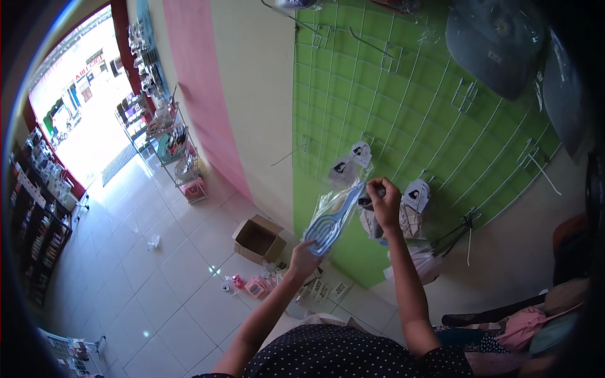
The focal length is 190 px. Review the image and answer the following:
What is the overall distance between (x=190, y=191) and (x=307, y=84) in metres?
1.397

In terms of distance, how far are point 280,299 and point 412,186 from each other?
0.406 meters

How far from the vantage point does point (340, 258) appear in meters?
1.215

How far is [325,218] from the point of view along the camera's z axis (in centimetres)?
46.5

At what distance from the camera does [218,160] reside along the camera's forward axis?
1.428m

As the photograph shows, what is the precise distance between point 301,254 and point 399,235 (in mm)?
241

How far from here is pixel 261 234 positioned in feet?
4.327

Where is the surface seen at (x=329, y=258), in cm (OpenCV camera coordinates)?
(17.5, 42.1, 125.7)

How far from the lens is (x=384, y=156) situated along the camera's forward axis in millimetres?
468

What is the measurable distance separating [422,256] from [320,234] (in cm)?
32.3

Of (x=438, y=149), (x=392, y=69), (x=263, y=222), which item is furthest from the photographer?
(x=263, y=222)

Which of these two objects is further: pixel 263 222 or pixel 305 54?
pixel 263 222

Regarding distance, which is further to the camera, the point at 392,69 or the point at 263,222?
the point at 263,222

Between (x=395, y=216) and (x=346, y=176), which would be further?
(x=346, y=176)

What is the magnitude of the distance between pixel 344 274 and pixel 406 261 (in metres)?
1.008

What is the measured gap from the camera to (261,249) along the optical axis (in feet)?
4.654

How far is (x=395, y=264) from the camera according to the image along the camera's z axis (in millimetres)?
329

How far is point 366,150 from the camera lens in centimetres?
47.0

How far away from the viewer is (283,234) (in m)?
1.223

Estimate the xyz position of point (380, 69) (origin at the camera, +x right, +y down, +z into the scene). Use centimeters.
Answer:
(15.4, -25.5, 30.6)

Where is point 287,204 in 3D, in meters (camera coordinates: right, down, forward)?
(-0.102, 0.052, 1.180)

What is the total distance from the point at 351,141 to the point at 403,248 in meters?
0.304

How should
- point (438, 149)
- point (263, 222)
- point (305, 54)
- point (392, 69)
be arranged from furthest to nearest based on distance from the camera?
point (263, 222) > point (305, 54) > point (438, 149) > point (392, 69)
